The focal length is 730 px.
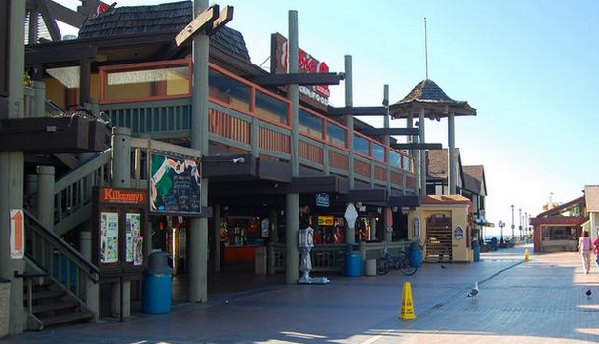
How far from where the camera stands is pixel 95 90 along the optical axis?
2057 cm

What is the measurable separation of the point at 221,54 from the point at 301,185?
453 cm

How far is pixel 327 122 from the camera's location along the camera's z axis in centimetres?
2624

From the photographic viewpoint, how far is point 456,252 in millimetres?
35922

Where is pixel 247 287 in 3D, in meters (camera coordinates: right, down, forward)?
(-1.51, 3.33, 21.03)

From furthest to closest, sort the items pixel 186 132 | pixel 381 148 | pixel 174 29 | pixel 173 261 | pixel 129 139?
pixel 381 148 → pixel 173 261 → pixel 174 29 → pixel 186 132 → pixel 129 139

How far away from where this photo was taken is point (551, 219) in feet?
200

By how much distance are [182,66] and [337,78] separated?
18.0ft

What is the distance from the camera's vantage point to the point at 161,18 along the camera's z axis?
2192 centimetres

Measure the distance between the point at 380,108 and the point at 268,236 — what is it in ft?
40.2

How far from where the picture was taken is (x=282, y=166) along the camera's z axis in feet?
63.0

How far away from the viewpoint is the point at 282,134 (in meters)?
21.9

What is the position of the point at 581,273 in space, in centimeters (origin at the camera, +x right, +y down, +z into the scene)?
(1075, 385, 2804)

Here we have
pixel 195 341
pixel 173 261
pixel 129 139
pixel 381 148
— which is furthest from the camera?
pixel 381 148

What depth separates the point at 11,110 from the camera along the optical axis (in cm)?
1144

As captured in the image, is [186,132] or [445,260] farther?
[445,260]

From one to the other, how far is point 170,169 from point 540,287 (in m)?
11.6

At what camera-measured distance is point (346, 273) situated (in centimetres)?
2649

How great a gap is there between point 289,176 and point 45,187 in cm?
801

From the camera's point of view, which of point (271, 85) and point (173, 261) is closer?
point (271, 85)

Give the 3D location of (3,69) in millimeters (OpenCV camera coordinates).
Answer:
(-4619, -1591, 11296)

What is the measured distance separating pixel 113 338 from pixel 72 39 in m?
10.9

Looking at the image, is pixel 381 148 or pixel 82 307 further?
pixel 381 148
